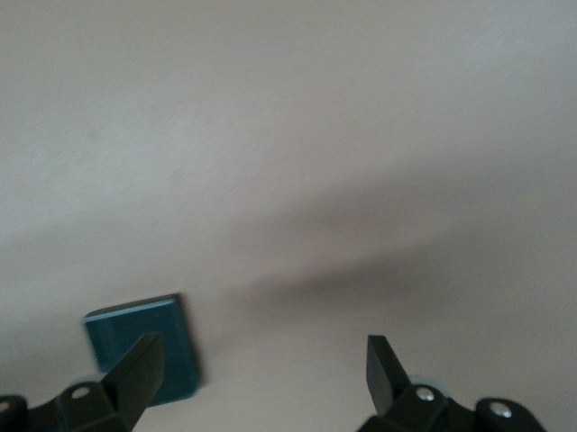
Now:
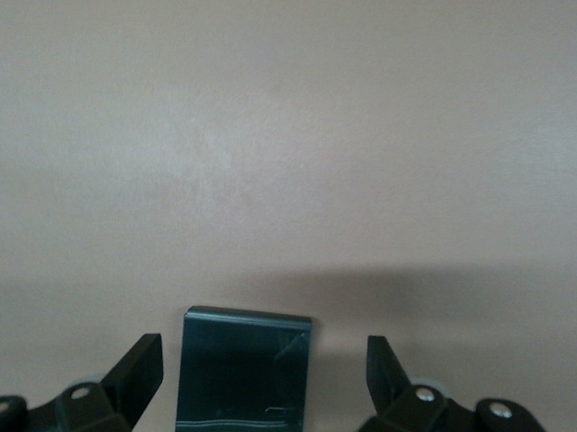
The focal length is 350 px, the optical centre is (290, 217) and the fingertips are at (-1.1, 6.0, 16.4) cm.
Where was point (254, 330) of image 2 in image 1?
[137, 316]
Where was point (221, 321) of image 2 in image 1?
[112, 317]
